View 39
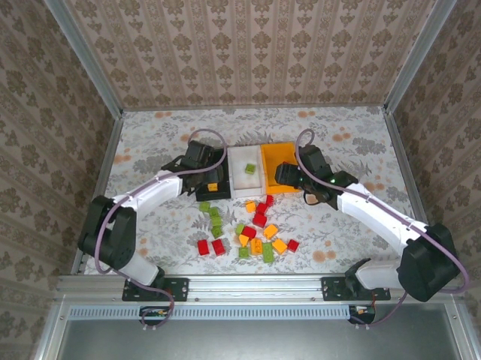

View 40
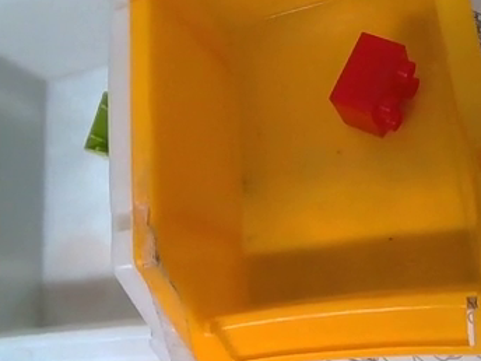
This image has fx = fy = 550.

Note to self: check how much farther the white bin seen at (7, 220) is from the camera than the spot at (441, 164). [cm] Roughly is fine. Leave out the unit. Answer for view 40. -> 6
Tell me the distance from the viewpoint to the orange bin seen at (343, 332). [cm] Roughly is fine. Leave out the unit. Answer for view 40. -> 19
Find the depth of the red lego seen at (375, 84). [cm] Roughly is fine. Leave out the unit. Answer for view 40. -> 22
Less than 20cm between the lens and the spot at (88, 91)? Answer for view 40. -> Nope.
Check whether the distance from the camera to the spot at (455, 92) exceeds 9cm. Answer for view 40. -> Yep.
